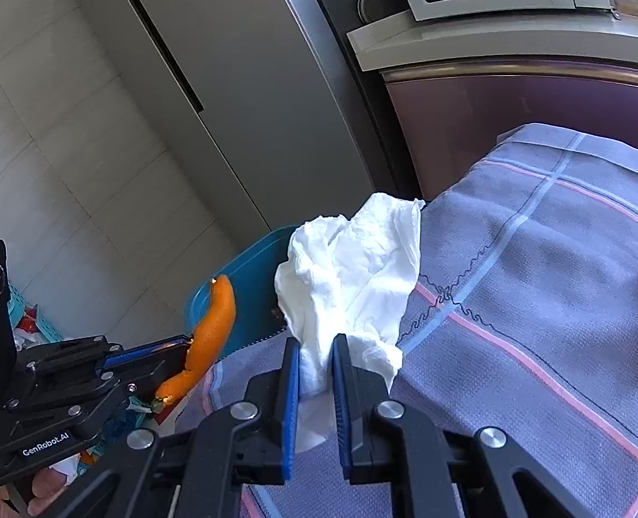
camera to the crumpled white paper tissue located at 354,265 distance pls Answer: 0.139 m or so.
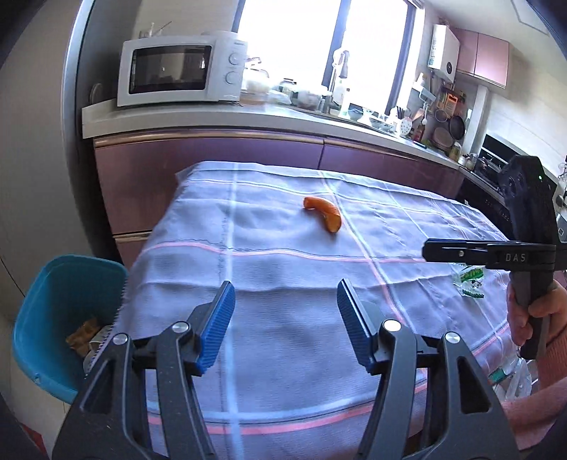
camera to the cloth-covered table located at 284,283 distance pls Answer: 0.197 m or so.
